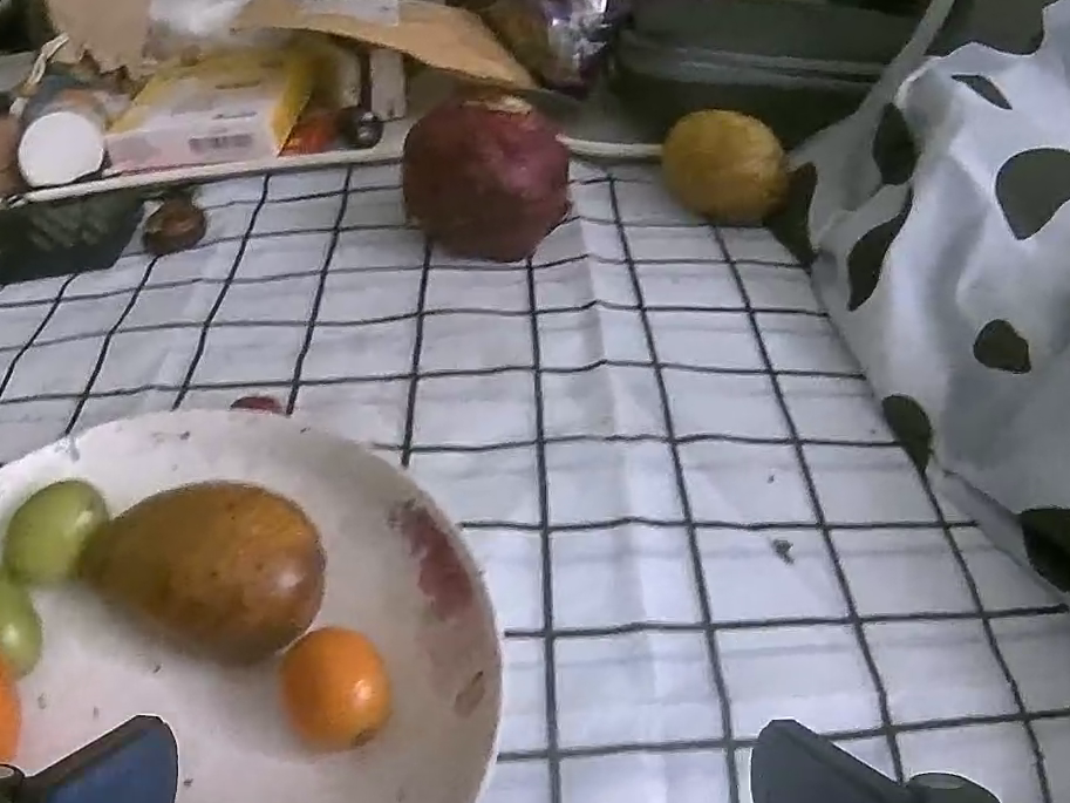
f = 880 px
Question: Someone directly in front of the camera, looking back at it, wants to face the small orange fruit located at (338, 694). Should they turn right or left?
Answer: Right.

Question: Moving the center of a region of interest from the small orange fruit located at (338, 694) over to the yellow fruit located at (722, 160), is the horizontal move to the right or left?
Answer: Right.

Question: To push the yellow fruit located at (722, 160) off the nearer of the photo's left and right edges, which side of it do I poke, right or left?
Answer: Left.

Question: If you resized a life-size image of the yellow fruit located at (722, 160) to match the actual dimensions of the small orange fruit located at (338, 694), would you be shrinking it?
Answer: Yes.

Question: If a lid made to fit the yellow fruit located at (722, 160) were put over the small orange fruit located at (338, 694), would it be too small?
Answer: No.

Question: Pulling a blind down over this picture from the top, which disappears first: the yellow fruit located at (722, 160) or the small orange fruit located at (338, 694)?
Answer: The yellow fruit.

